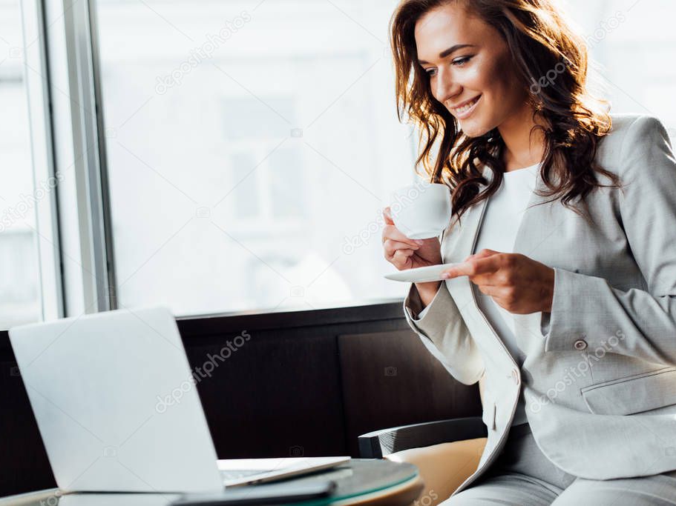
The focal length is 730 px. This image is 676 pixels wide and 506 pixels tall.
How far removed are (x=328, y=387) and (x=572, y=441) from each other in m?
0.85

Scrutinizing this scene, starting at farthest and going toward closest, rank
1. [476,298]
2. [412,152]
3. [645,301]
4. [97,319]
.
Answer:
1. [412,152]
2. [476,298]
3. [645,301]
4. [97,319]

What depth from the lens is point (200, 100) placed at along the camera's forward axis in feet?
7.19

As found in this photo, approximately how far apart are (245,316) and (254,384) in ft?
0.63

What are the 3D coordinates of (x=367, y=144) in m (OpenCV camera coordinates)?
(0.09, -0.34, 2.31)

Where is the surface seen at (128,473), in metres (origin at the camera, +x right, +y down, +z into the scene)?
(-0.31, 0.33, 1.09)

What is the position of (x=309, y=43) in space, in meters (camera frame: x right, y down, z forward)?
(-0.09, -0.65, 2.28)

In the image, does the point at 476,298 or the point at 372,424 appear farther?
the point at 372,424

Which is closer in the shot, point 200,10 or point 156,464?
point 156,464

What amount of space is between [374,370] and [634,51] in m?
1.40

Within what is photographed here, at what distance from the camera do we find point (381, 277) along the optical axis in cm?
227

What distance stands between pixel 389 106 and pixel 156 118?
0.72m

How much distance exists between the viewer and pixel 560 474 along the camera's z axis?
1.35 metres

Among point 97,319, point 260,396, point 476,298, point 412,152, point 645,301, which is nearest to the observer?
point 97,319

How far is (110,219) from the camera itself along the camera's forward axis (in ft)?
6.98

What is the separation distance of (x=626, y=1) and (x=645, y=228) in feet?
4.74

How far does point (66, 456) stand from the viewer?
119cm

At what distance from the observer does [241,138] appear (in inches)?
86.9

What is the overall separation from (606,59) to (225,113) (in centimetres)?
128

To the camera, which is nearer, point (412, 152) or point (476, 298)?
point (476, 298)

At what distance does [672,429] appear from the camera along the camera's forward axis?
1235 millimetres

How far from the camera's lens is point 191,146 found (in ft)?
7.14

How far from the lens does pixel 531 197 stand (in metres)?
1.43
